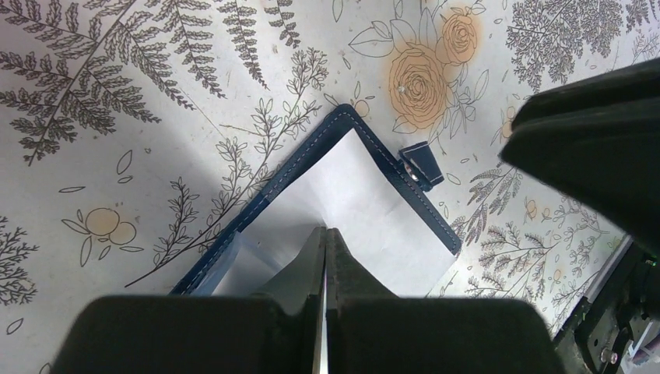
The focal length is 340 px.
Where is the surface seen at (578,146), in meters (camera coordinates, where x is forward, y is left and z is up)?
(0.079, -0.059, 0.011)

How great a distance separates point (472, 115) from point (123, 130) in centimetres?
17.7

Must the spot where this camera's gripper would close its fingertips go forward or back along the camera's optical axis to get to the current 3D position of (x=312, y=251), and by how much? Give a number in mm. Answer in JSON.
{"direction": "back", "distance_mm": 39}

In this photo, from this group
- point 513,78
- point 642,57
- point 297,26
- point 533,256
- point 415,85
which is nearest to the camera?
point 297,26

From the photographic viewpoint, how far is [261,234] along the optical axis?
142 millimetres

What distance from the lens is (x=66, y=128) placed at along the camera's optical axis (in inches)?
4.27

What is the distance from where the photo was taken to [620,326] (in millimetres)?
293

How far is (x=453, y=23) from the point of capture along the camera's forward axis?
7.15 inches

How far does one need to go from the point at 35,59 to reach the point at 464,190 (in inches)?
7.88

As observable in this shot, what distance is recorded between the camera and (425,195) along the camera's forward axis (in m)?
0.184

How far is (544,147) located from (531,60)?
0.170m

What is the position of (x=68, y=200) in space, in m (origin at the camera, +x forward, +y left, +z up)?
(0.111, 0.088, -0.003)

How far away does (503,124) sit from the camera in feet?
0.687

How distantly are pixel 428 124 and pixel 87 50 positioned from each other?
15.1cm

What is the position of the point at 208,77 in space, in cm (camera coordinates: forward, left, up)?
(12.7, 4.7, 4.3)

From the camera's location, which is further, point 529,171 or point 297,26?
point 297,26

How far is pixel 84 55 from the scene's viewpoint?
0.109 m

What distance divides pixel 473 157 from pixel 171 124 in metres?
0.163

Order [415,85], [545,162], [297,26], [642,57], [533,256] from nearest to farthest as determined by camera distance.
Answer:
[545,162]
[297,26]
[415,85]
[533,256]
[642,57]

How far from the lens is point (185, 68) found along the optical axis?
123mm

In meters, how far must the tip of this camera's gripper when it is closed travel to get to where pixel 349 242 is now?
0.019

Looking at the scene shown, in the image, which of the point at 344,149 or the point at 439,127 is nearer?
the point at 344,149

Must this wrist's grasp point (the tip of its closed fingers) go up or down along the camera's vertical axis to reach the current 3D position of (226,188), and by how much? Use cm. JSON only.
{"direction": "up", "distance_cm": 1.9}

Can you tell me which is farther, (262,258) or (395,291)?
(395,291)

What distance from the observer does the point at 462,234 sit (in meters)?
0.202

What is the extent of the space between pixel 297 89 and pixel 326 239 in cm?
6.6

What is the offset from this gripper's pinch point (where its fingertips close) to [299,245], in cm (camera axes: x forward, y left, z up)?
(0.2, 1.2, -0.6)
